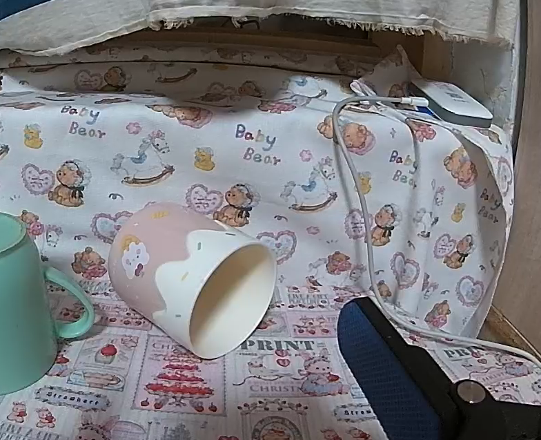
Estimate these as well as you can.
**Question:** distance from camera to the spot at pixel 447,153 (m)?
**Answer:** Close to 0.339 m.

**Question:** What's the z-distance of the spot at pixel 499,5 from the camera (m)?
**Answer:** The depth is 0.310 m.

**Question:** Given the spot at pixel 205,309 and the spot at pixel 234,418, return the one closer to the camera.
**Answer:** The spot at pixel 234,418, by the look of it.

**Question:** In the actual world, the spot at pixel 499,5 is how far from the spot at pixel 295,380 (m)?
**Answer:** Around 0.350 m.

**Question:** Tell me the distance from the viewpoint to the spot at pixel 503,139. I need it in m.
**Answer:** Maybe 0.352 m.

